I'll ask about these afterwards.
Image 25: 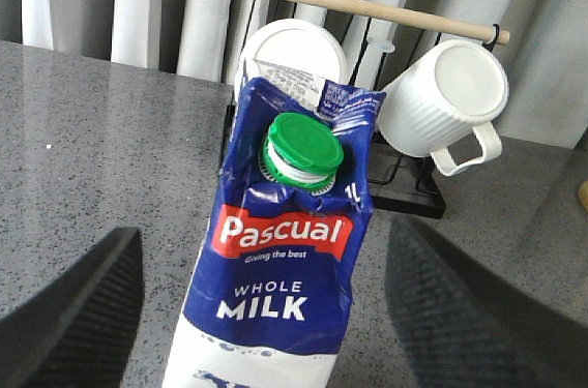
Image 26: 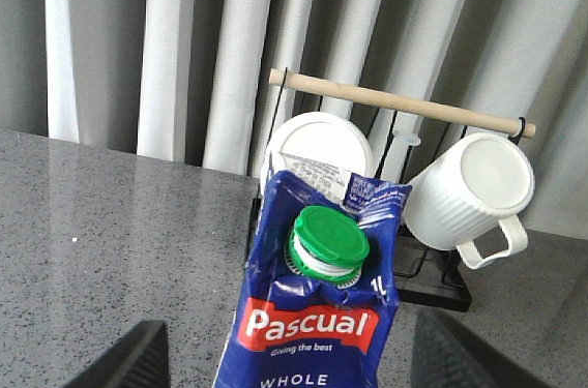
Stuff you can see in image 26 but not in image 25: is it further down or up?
up

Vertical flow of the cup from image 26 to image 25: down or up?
up

